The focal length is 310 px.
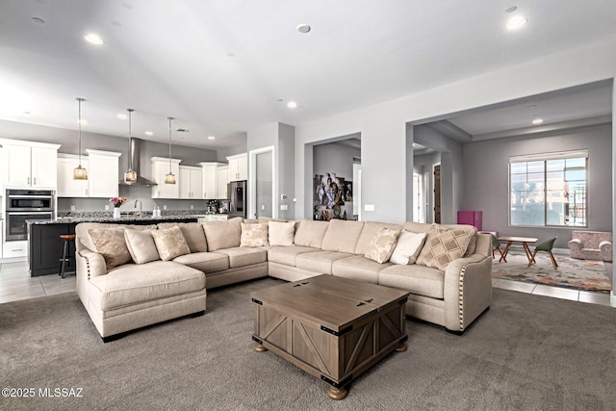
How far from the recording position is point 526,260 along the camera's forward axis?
20.3 ft

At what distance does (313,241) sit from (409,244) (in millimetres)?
1742

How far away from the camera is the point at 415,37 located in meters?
3.26

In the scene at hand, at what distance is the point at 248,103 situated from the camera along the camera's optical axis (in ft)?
17.7

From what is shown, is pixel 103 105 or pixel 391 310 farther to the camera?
pixel 103 105

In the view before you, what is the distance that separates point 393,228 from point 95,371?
3.27 meters

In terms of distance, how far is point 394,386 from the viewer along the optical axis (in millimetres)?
1933

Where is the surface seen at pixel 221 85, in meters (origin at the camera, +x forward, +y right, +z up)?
(4.57, -1.27, 1.77)

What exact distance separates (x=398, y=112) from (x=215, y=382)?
15.4ft

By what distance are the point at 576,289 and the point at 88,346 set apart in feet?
18.2

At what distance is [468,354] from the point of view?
2.34 m

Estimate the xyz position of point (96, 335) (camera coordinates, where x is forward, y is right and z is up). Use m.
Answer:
(2.69, -1.82, -1.12)

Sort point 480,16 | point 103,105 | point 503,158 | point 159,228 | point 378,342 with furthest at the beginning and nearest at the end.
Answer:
point 503,158 → point 103,105 → point 159,228 → point 480,16 → point 378,342

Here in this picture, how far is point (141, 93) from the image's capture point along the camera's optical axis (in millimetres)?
4887

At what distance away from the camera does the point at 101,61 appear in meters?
3.77

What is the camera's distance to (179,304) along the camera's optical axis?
2.99 metres

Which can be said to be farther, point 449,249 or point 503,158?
point 503,158

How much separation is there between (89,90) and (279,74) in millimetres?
3018

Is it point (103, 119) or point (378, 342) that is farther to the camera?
point (103, 119)

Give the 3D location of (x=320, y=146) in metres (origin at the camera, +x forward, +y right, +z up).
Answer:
(7.92, 0.33, 1.50)

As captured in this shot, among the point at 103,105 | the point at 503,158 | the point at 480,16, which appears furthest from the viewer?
the point at 503,158

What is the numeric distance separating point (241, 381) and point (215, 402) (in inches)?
9.2

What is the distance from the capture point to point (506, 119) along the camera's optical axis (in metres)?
6.69
